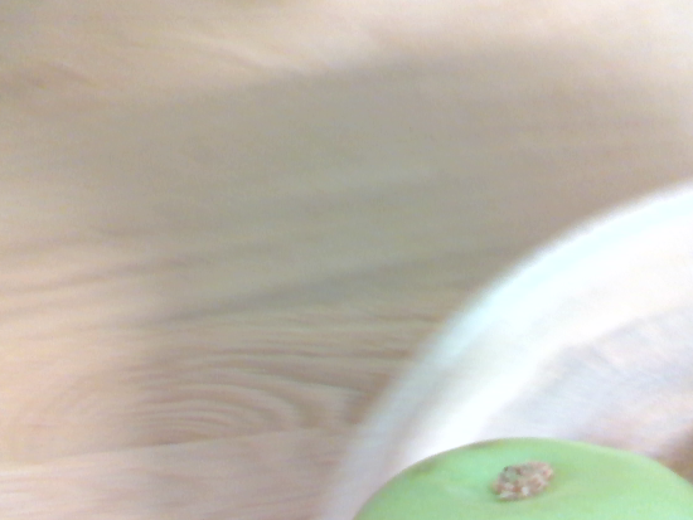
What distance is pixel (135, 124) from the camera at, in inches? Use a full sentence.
Pixel (135, 124) has a depth from the camera of 13.2 inches.
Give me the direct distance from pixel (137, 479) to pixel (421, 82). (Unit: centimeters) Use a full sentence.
A string stretched from pixel (137, 479) to pixel (421, 82) would measure 20.9 centimeters.
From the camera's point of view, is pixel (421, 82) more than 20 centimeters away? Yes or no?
Yes.
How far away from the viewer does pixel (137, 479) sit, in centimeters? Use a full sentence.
The distance from the camera to pixel (137, 479) is 32.6 centimeters.
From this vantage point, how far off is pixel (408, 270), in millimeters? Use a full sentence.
From the lens, pixel (408, 270) is about 325 millimeters away.
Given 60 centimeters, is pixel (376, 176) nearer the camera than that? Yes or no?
Yes.
